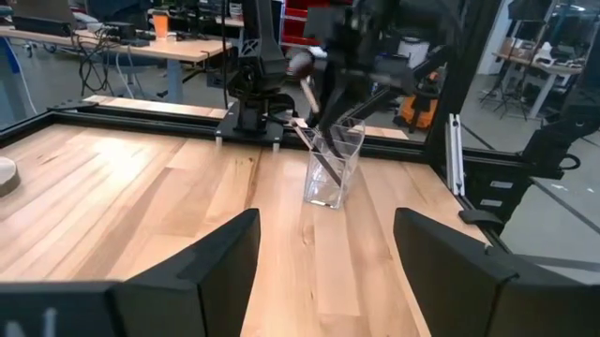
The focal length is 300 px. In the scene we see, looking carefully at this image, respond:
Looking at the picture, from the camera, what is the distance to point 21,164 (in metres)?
0.427

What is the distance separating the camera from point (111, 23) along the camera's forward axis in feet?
5.447

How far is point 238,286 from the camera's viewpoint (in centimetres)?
8.2

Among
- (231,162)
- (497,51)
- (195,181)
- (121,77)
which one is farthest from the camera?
(497,51)

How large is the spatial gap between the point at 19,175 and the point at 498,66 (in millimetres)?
5200

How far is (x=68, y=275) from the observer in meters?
0.280

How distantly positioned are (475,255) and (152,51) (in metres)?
1.885

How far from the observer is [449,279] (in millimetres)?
74

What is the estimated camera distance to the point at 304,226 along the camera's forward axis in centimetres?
39.0

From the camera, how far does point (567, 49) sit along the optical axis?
12.790 feet

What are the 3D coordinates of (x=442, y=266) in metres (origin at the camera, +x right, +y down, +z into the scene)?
(0.036, 0.024, 0.076)

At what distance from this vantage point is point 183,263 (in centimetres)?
6.7

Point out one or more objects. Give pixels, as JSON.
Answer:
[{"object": "clear organiser", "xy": [334, 168]}]

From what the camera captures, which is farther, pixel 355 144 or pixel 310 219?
pixel 355 144

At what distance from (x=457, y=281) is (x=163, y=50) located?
1923 millimetres

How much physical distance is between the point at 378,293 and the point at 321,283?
0.195 ft

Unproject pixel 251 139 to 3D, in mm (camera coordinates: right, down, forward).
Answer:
(-93, -59, 559)

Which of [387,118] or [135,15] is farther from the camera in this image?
[387,118]
